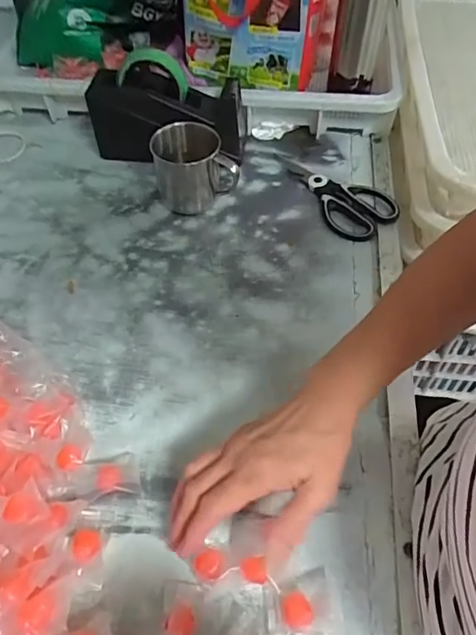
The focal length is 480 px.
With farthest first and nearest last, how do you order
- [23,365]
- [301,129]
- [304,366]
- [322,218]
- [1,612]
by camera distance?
[301,129], [322,218], [304,366], [23,365], [1,612]

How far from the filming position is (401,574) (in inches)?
13.93

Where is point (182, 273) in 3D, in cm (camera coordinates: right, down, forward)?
(-6.3, -5.0, 54.5)

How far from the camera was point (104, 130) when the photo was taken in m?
0.645

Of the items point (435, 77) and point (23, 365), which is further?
point (435, 77)

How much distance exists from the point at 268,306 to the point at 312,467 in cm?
22.4

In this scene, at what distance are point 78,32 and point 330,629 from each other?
767 mm

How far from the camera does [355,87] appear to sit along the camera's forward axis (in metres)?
0.647

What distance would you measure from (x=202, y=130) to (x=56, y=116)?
28.3cm

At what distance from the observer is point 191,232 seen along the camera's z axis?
0.592m

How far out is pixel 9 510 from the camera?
35.5cm

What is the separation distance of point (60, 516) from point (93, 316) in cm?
21.3

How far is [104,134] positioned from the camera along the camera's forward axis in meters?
0.651

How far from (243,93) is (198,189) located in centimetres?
15.5

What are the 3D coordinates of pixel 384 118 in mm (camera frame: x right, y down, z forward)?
(204, -277, 667)

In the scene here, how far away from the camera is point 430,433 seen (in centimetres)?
41.7

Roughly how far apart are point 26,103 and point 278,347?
55.9 centimetres

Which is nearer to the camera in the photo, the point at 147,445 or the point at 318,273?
the point at 147,445

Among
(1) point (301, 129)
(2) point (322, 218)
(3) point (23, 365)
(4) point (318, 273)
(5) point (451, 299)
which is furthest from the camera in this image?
(1) point (301, 129)

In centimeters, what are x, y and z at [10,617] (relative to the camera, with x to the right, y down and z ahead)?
(-14.3, 18.9, 30.2)

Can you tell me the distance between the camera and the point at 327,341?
0.482m

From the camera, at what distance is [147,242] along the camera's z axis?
0.575 metres
